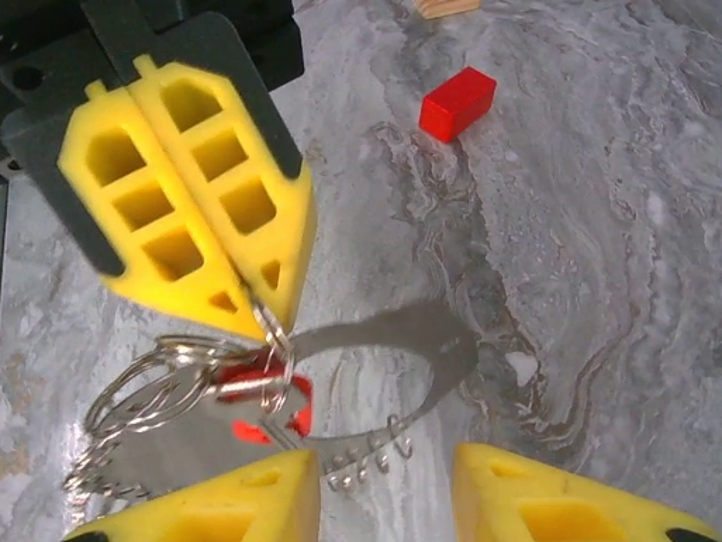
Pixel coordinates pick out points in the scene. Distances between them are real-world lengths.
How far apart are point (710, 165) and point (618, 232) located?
12.2cm

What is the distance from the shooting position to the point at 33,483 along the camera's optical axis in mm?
280

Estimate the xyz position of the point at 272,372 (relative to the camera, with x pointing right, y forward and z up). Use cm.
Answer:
(-2.0, 12.4, -2.3)

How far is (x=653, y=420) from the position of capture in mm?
310

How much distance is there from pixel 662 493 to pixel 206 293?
279 millimetres

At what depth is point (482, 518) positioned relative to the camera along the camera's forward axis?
6.9 centimetres

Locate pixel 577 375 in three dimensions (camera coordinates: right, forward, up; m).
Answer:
(0.130, 0.324, -0.062)

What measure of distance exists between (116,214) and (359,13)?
48.1 cm

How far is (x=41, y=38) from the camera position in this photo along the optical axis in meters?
0.120

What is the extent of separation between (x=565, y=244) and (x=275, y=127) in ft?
0.998

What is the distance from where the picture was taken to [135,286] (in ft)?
0.390

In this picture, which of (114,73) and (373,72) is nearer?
(114,73)

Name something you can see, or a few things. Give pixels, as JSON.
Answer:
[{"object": "keyring", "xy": [435, 335]}]

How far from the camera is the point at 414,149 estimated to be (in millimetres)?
426

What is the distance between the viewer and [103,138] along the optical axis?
0.117 meters

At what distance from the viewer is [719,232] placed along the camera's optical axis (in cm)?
39.1

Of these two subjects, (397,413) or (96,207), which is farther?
(397,413)

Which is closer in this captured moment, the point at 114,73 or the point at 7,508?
the point at 114,73
